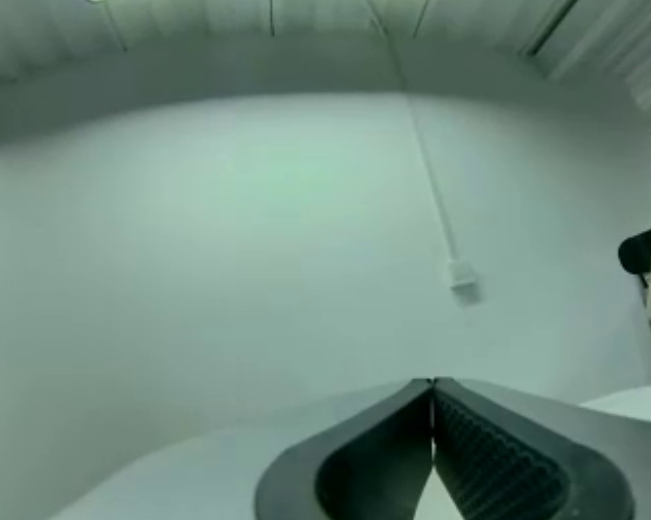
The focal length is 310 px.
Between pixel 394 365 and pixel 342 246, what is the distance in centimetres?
42.3

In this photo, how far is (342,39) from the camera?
127.7 cm

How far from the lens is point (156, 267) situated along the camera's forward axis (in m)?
1.035

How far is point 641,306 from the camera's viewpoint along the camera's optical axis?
3.162ft

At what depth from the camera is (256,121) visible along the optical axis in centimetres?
115.8

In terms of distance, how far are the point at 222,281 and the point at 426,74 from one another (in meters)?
1.219

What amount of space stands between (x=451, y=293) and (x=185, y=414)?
944mm

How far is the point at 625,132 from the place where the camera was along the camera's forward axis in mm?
1214

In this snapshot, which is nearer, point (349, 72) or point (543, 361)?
point (543, 361)

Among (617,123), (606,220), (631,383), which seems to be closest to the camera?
(631,383)

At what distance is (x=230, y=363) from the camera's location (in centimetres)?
97.1

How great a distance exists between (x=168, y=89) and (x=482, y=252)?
1420 millimetres

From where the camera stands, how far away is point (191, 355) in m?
0.976

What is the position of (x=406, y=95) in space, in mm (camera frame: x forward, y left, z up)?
(1201, -315, 718)

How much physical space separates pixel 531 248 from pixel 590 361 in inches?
21.78

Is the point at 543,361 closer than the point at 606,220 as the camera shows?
Yes

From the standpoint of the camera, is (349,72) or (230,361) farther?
(349,72)

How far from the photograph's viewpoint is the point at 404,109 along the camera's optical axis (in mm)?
1179

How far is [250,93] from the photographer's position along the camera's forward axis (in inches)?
46.86

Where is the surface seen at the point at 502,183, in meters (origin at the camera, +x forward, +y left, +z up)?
(1.105, -0.718, 0.322)

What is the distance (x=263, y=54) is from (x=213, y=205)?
28.56 inches

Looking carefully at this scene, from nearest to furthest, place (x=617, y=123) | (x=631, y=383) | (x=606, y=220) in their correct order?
1. (x=631, y=383)
2. (x=606, y=220)
3. (x=617, y=123)

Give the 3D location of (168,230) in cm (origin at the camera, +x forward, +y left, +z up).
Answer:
(106.1, 53.0, 9.2)
